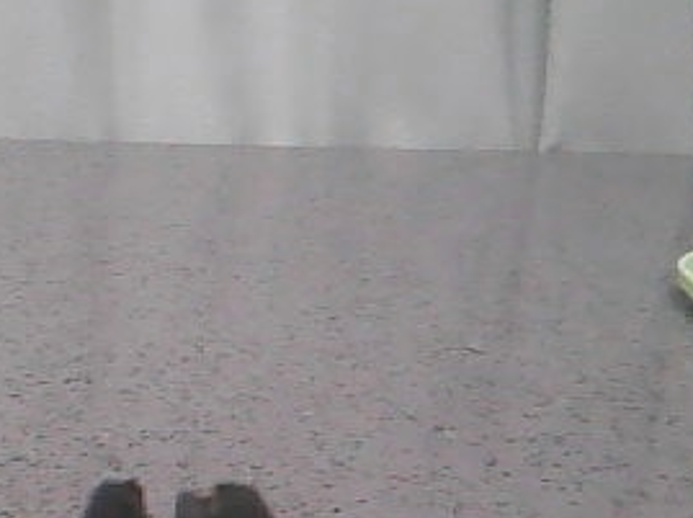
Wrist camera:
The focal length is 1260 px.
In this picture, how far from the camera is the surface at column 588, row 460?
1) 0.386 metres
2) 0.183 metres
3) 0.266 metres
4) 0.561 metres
1
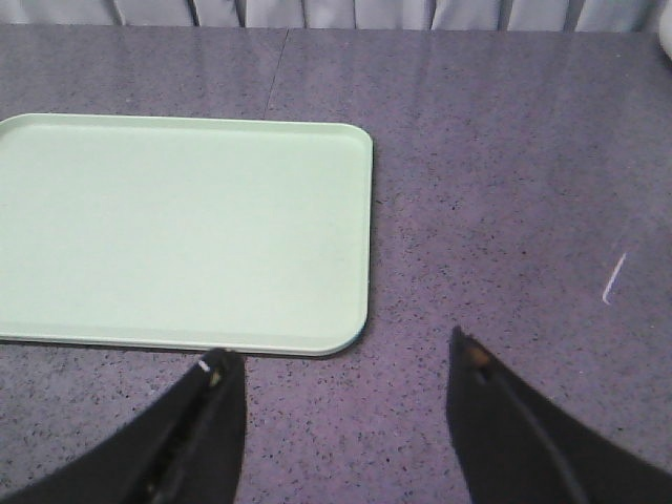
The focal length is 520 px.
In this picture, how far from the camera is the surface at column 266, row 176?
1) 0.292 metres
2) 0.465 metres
2
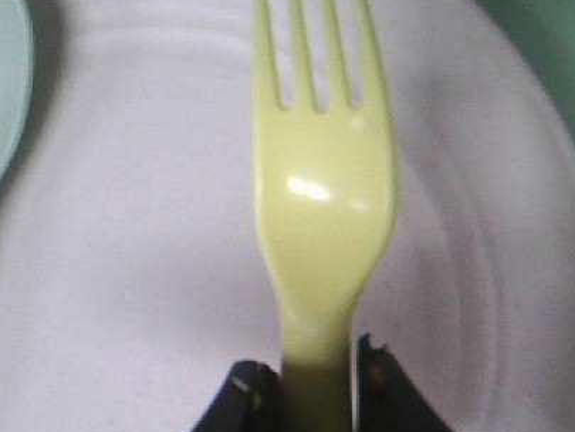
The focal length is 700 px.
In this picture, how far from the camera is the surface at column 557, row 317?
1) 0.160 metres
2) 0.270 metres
1
